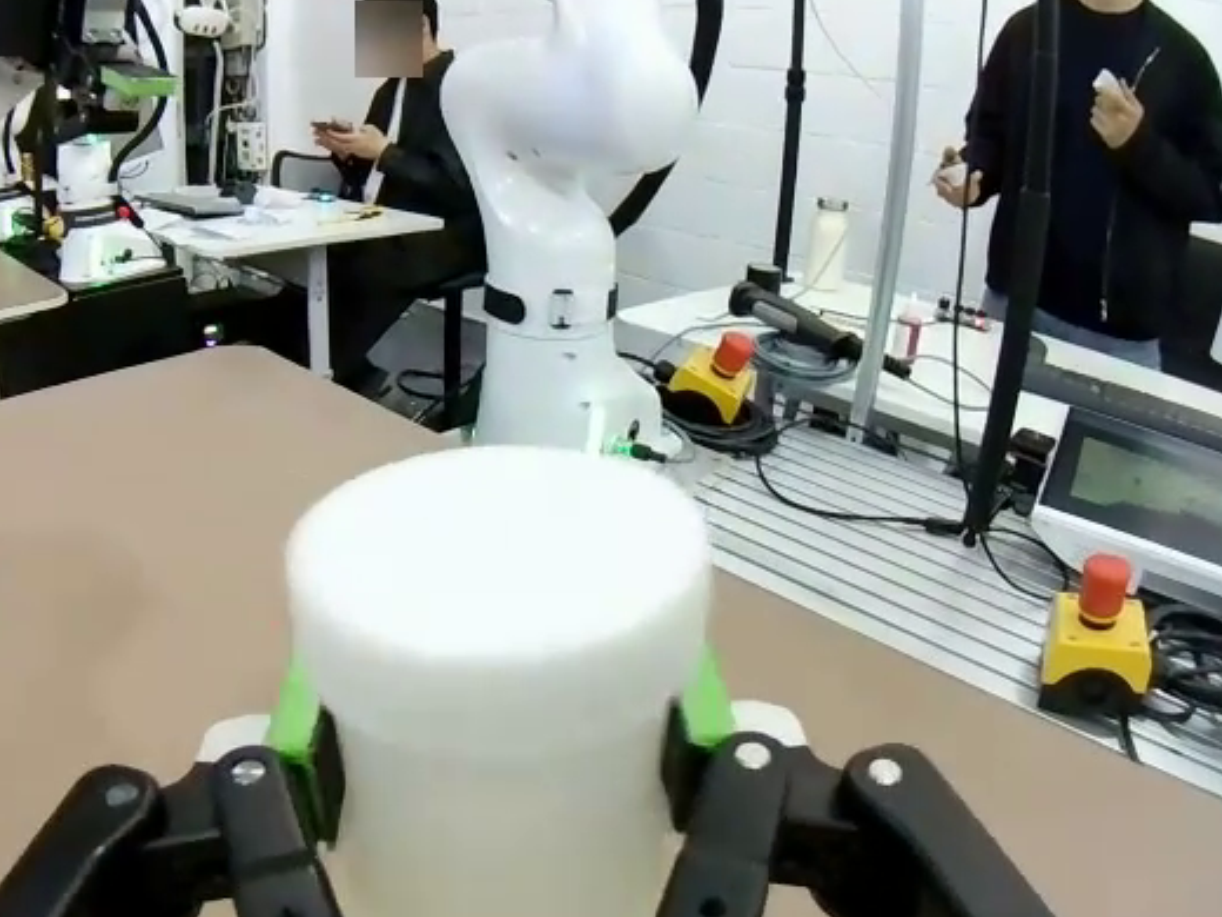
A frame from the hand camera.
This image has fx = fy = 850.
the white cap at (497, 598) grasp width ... 5.9 cm.
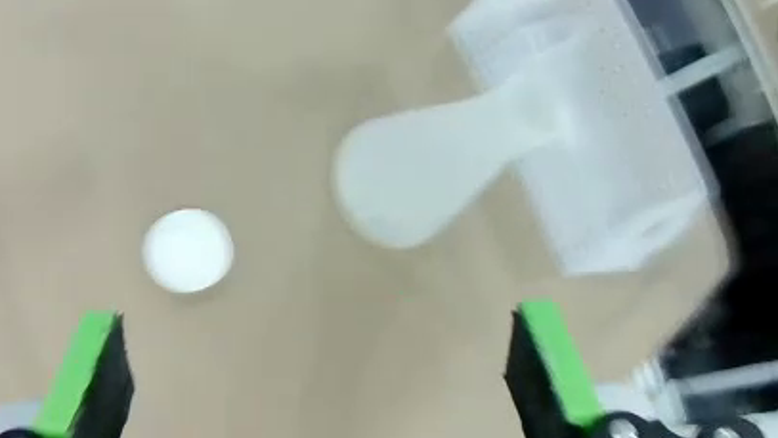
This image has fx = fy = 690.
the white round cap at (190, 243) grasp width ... 5.8 cm.
